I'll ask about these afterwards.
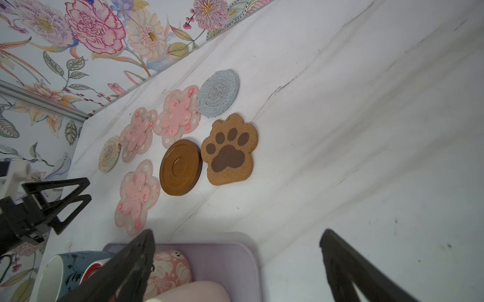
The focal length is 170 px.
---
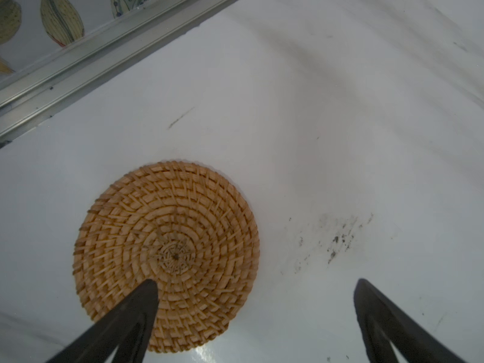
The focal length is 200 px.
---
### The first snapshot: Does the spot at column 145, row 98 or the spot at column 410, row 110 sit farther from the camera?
spot at column 145, row 98

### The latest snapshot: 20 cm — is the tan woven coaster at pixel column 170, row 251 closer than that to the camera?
yes

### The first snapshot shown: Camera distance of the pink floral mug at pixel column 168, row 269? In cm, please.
23.7

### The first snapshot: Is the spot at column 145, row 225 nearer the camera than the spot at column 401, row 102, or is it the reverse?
spot at column 401, row 102

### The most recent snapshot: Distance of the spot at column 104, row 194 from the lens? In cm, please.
12.6

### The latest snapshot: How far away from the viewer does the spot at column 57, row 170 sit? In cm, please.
12.8

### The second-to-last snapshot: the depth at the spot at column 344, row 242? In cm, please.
7.9

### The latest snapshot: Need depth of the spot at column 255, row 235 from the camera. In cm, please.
13.5

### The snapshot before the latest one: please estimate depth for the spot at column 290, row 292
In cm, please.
20.3

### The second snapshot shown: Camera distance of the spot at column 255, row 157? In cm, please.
14.0

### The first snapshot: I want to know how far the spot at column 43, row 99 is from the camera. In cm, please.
65.2

